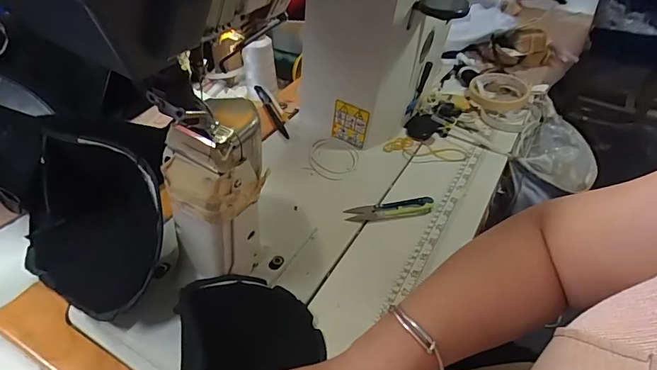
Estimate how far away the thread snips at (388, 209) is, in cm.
50.9
